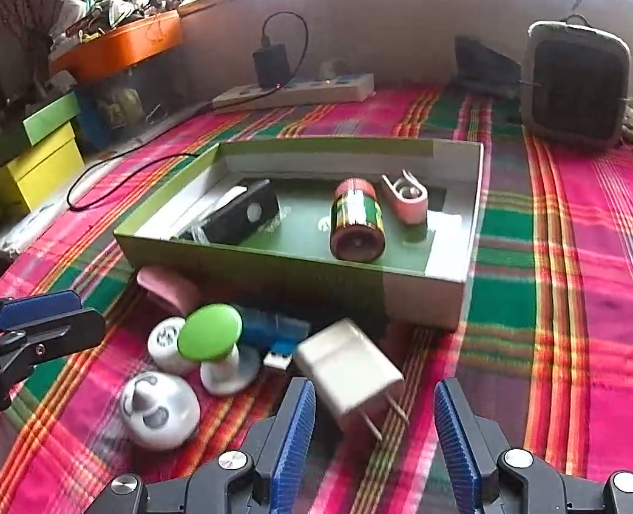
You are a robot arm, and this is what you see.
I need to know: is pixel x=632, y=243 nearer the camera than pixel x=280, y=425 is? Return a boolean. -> False
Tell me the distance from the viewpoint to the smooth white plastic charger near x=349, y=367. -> About 5.9 inches
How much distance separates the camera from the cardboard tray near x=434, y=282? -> About 6.2 inches
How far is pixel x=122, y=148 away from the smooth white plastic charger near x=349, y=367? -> About 24.0 inches
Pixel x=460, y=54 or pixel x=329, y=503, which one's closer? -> Pixel x=329, y=503
